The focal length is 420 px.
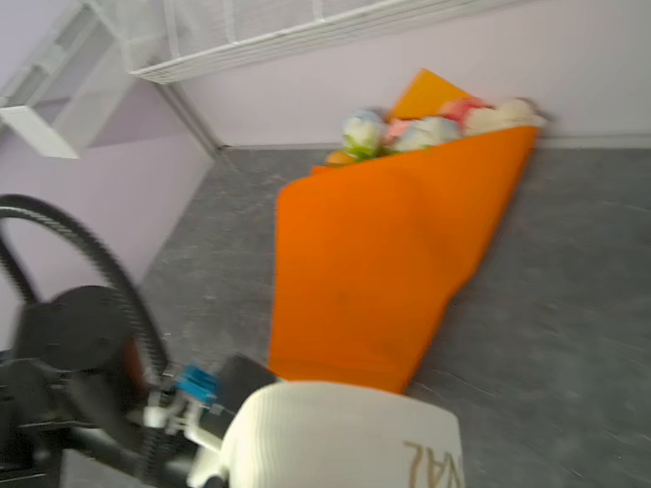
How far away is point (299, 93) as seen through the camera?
2.485ft

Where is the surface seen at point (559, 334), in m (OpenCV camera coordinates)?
(0.223, 0.086, 0.486)

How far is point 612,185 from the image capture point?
0.555 meters

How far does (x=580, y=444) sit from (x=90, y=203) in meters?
0.790

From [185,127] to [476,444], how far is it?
0.785 metres

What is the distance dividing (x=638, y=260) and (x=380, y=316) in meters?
0.246

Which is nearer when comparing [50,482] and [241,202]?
[50,482]

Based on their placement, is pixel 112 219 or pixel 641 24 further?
pixel 112 219

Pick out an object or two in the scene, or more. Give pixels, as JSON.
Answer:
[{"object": "cream printed ribbon", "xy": [336, 457]}]

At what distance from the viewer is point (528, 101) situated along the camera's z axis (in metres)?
0.610

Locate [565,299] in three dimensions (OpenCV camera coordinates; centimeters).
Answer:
(23.6, 5.5, 50.4)

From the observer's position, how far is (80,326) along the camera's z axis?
21.1 centimetres

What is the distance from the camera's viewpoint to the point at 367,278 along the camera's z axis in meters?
0.547

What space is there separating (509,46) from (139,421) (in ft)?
1.827

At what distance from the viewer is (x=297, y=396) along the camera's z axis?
0.095 metres

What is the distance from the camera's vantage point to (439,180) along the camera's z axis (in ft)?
1.920

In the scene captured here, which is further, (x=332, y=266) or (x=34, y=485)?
(x=332, y=266)

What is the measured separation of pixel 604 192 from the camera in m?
0.553
